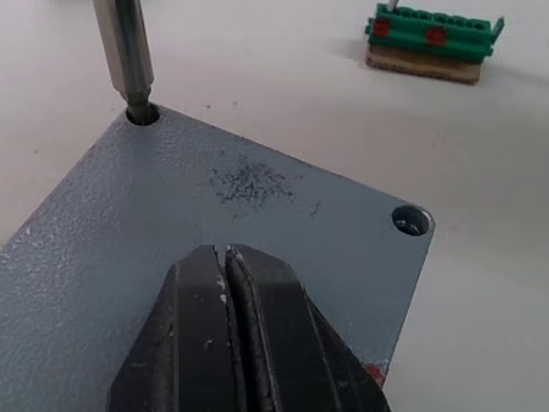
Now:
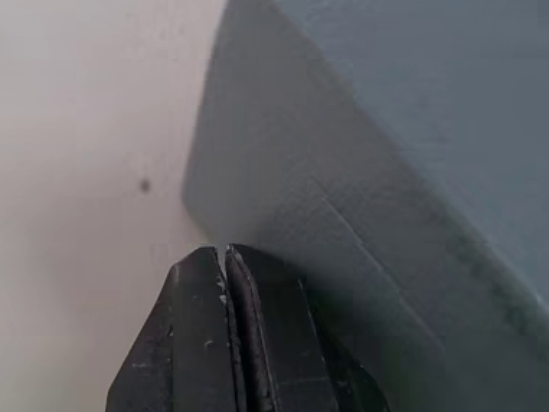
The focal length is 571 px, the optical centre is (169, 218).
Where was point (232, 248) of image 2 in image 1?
on the gripper
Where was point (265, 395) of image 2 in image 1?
on the gripper
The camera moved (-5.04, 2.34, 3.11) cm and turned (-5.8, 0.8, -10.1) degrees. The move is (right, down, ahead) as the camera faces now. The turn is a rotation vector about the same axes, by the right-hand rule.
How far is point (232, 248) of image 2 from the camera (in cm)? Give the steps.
In image 1: it moves with the camera, so can't triangulate
Depth by eye: about 9.2 cm
